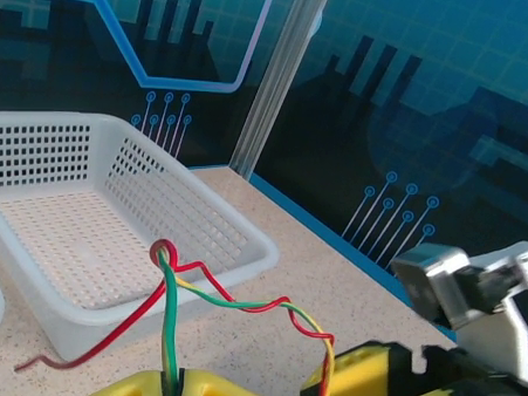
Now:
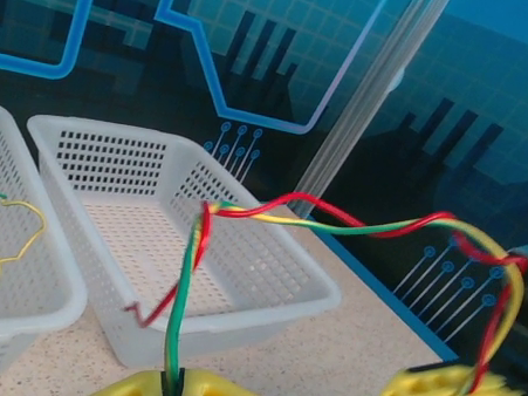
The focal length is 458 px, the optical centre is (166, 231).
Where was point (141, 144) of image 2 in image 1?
[62, 129]
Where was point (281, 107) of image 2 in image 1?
[205, 68]
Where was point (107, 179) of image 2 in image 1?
[33, 171]
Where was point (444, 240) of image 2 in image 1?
[381, 178]
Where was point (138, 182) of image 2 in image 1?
[67, 168]
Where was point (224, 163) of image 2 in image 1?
[156, 134]
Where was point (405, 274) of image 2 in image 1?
[351, 217]
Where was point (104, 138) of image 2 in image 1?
[22, 129]
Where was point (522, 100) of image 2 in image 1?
[435, 28]
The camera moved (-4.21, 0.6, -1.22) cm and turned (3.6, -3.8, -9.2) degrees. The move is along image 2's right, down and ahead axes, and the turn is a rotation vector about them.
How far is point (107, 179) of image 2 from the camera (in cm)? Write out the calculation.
In image 1: (33, 171)
Lens distortion: small
Corrected for the turn = (33, 171) rotated by (-3.6, 3.8, 9.2) degrees = (75, 183)
Parallax in x = 75 − 107 = -32 px
Pixels from centre = 75 − 166 = -91 px
Depth = (focal length × move right − pixels from centre × move ahead) ÷ parallax = (458 × (-4.21) − (-91) × (-1.22)) ÷ (-32) = (-1928.18 − 111.02) ÷ (-32) = -2039.2 ÷ (-32) = 63.7 cm
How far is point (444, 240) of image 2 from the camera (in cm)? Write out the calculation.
In image 1: (381, 178)
Lens distortion: small
Corrected for the turn = (381, 178) rotated by (-3.6, 3.8, 9.2) degrees = (422, 244)
Parallax in x = 422 − 444 = -22 px
Pixels from centre = 422 − 166 = 256 px
Depth = (focal length × move right − pixels from centre × move ahead) ÷ parallax = (458 × (-4.21) − 256 × (-1.22)) ÷ (-22) = (-1928.18 − (-312.32)) ÷ (-22) = -1615.86 ÷ (-22) = 73.4 cm
